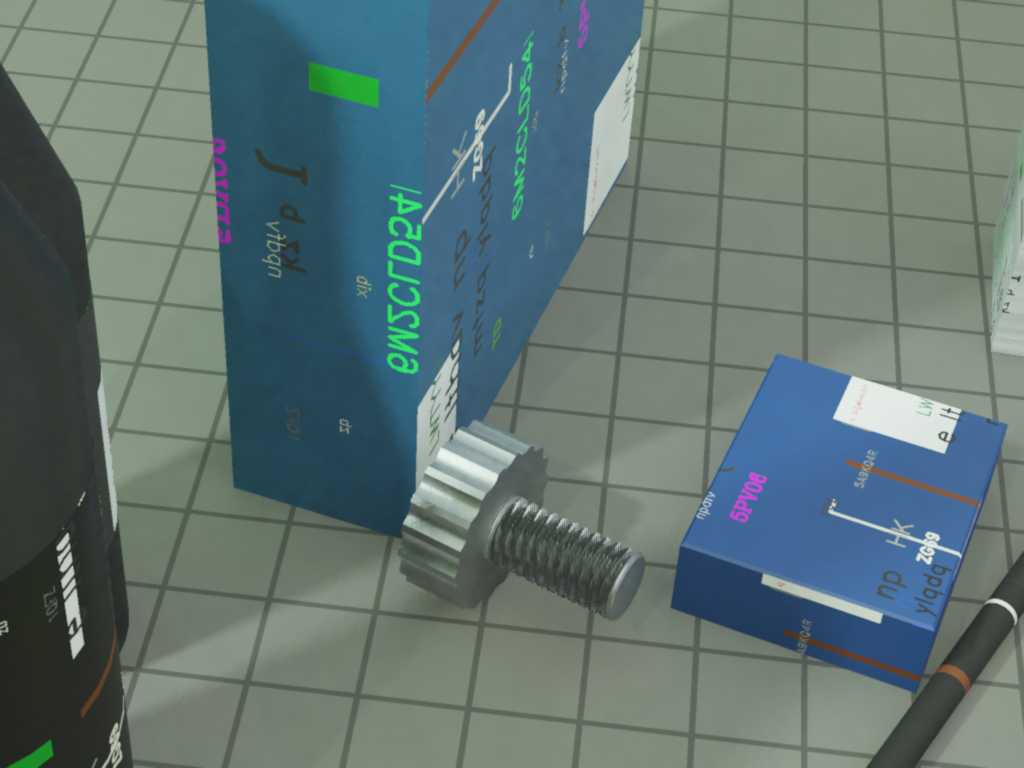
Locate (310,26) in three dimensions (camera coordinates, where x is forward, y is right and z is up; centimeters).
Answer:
(46.6, -4.6, 8.2)

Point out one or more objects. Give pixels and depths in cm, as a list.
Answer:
- box (839,521): 54.6 cm

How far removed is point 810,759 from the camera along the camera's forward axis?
1.707ft

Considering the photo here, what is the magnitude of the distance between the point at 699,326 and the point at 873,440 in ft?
0.301

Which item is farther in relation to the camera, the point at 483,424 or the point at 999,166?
the point at 999,166

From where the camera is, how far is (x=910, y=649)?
528 mm

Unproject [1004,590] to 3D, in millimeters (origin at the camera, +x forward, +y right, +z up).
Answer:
(554, 135, -56)

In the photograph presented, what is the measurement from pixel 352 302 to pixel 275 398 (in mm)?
48

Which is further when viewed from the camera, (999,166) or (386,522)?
(999,166)

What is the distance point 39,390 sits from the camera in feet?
1.113

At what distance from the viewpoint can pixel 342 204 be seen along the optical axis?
1.630ft

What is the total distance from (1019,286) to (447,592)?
21.3 centimetres

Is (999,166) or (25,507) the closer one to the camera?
(25,507)

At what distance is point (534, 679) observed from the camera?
0.535 m

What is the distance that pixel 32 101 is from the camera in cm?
71.7

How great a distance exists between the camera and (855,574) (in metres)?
0.532

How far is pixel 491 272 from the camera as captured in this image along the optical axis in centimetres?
56.8

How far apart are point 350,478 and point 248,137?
0.363 feet
